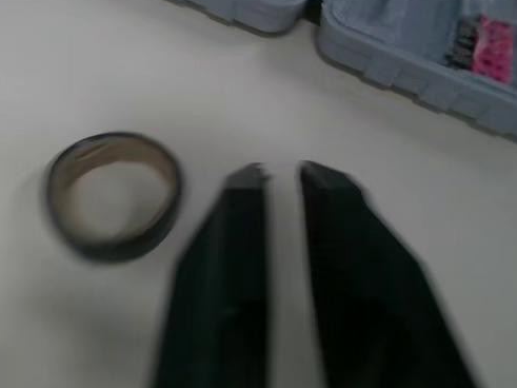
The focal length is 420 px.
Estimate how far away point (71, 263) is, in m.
0.12
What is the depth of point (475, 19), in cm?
20.9
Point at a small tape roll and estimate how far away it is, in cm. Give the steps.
Location: (94, 152)
Endpoints: (45, 197), (180, 197)
Apparent size = 180 - 45 = 135 px
True size ~ 4.1 cm
Distance = focal length * true size / apparent size = 420 * 4.1 / 135 = 12.8 cm
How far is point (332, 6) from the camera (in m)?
0.19
